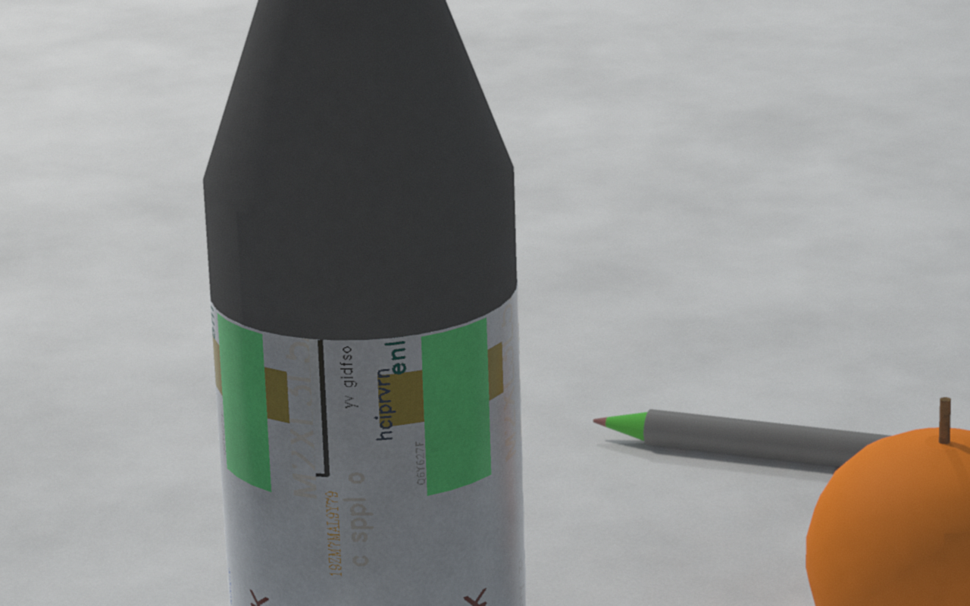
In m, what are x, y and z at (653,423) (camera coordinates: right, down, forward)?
(0.045, 0.032, 0.801)

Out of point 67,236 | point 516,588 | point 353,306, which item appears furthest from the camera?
point 67,236

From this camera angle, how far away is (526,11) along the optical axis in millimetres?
1238

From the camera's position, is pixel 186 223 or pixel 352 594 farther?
pixel 186 223

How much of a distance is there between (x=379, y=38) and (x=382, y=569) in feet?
0.34

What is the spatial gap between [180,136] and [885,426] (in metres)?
0.36

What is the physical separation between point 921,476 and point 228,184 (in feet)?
0.58

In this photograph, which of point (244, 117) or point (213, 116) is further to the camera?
point (213, 116)

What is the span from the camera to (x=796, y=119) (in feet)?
3.56

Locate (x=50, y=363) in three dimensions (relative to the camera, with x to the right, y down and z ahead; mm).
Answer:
(-126, 17, 877)

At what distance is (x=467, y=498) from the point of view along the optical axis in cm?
58.2

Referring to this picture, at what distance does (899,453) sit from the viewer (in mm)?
660

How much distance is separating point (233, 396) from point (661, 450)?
0.24 metres

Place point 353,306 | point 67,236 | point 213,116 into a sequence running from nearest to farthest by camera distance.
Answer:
point 353,306
point 67,236
point 213,116

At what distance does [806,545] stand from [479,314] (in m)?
0.13

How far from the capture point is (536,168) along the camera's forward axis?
103.9 cm

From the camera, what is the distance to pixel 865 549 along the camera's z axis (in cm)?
65.0

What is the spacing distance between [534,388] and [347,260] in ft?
0.97

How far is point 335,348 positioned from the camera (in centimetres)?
56.4

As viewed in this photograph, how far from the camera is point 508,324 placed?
1.912 ft

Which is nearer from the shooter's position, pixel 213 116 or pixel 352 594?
pixel 352 594

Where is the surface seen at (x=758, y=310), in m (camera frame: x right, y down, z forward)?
(0.081, 0.002, 0.901)

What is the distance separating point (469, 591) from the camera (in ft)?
1.93
